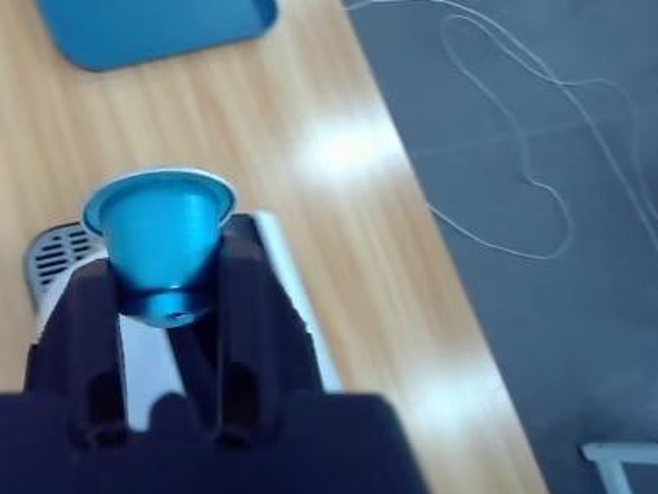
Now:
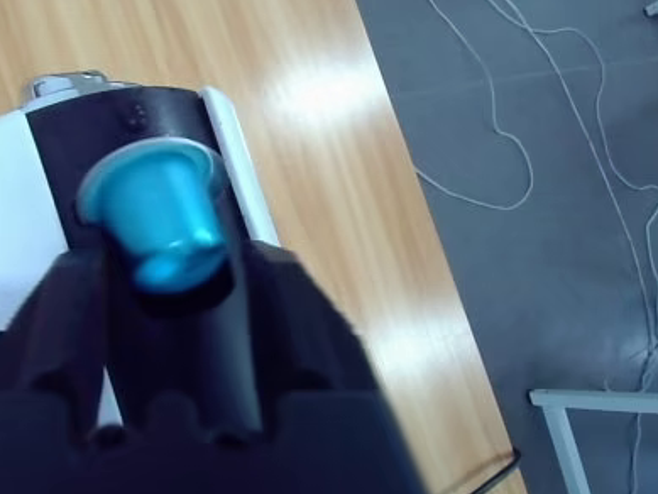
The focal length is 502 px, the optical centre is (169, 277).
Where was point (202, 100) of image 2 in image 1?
[255, 225]
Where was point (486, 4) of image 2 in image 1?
[510, 60]
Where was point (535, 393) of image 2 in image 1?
[588, 447]
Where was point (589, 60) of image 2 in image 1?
[620, 108]
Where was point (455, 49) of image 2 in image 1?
[482, 105]
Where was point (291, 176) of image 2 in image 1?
[324, 246]
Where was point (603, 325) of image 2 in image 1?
[656, 376]
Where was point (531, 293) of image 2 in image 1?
[578, 343]
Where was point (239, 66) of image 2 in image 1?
[274, 152]
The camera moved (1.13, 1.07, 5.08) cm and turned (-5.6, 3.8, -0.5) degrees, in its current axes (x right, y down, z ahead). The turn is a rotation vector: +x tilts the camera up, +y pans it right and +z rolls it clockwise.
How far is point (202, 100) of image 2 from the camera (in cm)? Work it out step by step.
Match in image 1: (255, 225)
Lens distortion: small
Corrected for the turn = (255, 225) rotated by (5.6, -3.8, 0.5) degrees = (223, 176)
Disparity in y = 176 - 100 = 76 px
Pixels from centre = 176 - 277 = -101 px
Depth = (focal length * move down - pixels from centre * move ahead) / disparity = (502 * 1.07 - (-101) * 5.08) / 76 = (537.14 - (-513.08)) / 76 = 1050.22 / 76 = 13.8 cm
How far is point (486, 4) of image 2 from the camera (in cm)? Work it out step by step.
Match in image 1: (510, 60)
Lens distortion: small
Corrected for the turn = (510, 60) rotated by (5.6, -3.8, 0.5) degrees = (480, 13)
Disparity in y = 13 - 4 = 9 px, too small to triangulate
Depth ≈ 189.5 cm
